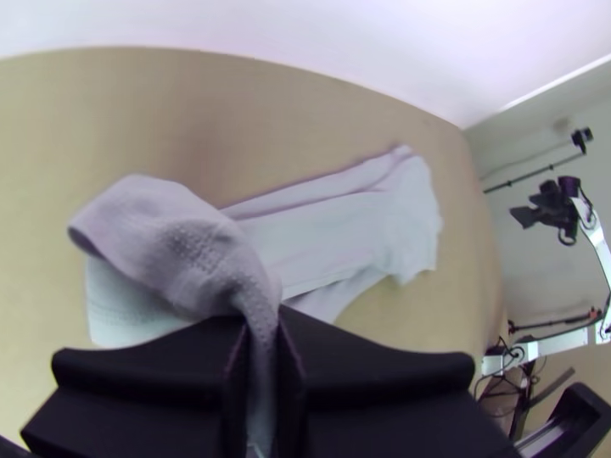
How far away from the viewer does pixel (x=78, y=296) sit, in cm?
18.1cm
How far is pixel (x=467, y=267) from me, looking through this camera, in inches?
24.3in
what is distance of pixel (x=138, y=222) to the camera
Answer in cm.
9.8cm
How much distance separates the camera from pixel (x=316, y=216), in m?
0.350m
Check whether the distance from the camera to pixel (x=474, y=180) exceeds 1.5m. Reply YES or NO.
NO
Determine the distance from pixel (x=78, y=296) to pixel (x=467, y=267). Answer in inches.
28.3in
